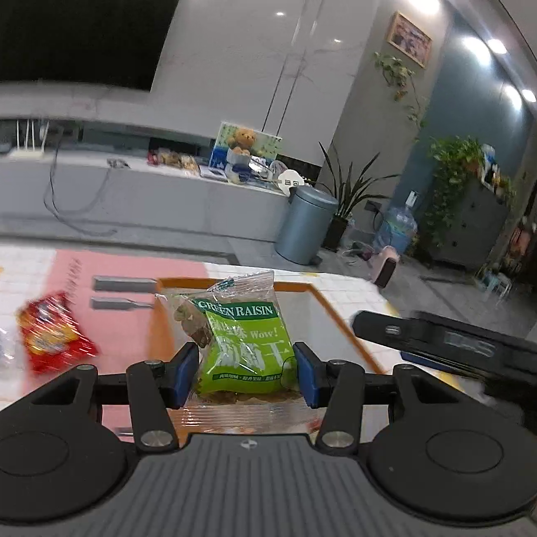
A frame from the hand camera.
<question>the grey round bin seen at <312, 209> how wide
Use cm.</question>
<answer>I'd put it at 24 cm.</answer>
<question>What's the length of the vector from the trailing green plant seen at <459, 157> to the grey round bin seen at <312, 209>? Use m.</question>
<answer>My estimate is 1.65 m.</answer>
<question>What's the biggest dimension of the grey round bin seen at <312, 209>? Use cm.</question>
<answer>42 cm.</answer>
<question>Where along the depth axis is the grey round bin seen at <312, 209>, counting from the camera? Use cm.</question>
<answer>It's 157 cm away.</answer>
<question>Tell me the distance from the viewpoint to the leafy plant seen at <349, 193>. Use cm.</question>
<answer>I'd estimate 192 cm.</answer>
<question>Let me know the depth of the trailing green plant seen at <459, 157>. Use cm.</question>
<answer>202 cm from the camera.</answer>
